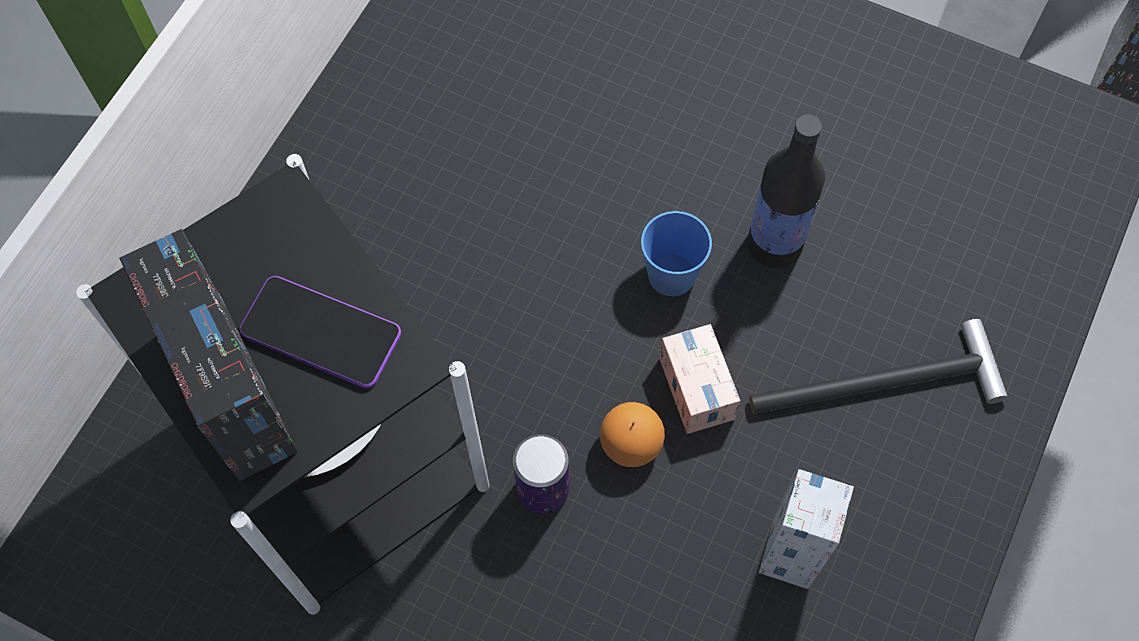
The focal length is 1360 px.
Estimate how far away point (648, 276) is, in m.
1.822
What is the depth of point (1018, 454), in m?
1.742
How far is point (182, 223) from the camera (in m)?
1.789
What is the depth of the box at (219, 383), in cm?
128.4
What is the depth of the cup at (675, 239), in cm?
179.7
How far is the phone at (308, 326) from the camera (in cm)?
142.5
